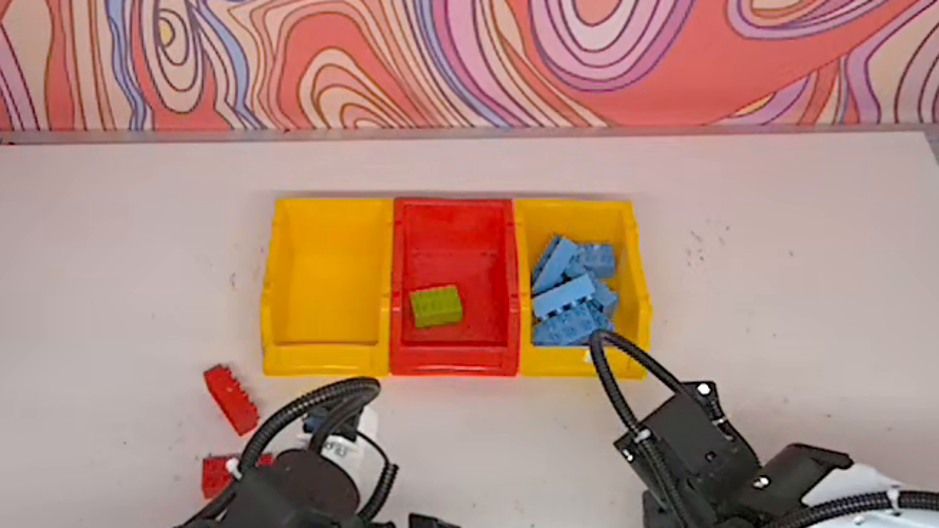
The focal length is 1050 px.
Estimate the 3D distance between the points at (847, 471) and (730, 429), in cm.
18.5
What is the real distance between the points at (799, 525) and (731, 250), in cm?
56.4
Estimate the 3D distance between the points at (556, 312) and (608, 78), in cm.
34.7
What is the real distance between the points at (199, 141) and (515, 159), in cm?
38.9
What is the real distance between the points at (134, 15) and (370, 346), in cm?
47.2
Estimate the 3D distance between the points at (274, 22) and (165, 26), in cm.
12.3
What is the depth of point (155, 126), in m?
1.274
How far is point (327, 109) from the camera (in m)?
1.266
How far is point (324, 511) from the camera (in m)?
0.588
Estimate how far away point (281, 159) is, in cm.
127.4
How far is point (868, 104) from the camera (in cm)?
127.7
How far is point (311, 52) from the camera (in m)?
1.205
